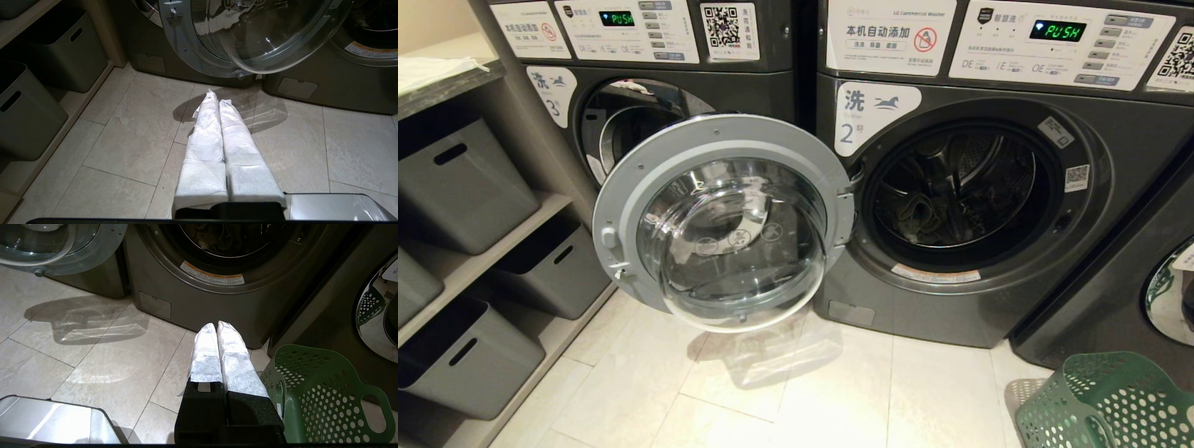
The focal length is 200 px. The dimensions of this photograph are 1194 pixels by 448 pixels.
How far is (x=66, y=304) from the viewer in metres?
1.04

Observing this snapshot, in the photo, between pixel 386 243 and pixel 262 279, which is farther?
pixel 262 279

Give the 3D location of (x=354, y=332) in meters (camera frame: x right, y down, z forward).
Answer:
(0.533, -0.017, 0.679)

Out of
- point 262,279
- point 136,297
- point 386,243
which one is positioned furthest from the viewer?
point 136,297

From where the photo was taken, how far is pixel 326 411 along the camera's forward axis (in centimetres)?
71.9

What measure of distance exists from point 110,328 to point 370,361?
1.11 m

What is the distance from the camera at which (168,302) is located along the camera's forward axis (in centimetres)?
92.0

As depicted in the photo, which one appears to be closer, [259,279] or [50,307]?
[259,279]

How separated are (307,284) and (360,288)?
137 millimetres

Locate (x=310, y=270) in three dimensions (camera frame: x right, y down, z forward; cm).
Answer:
(33.0, -19.5, 58.9)

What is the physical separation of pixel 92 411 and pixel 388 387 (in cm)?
108.5

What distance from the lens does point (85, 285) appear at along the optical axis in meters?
1.07

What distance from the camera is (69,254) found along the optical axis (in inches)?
25.60

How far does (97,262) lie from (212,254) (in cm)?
41.7

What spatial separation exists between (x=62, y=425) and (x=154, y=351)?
49.5cm

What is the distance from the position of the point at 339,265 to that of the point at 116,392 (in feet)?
2.89

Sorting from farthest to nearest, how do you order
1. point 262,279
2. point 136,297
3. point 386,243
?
point 136,297 → point 262,279 → point 386,243

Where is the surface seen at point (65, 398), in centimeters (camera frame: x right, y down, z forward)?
(-52.2, 23.9, 78.0)

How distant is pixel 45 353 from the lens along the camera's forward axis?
87.6 cm

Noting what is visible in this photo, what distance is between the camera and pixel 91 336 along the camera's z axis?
95.6 cm

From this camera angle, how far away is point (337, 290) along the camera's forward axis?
591 mm

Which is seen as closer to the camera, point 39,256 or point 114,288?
point 39,256

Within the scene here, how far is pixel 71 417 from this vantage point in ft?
1.68
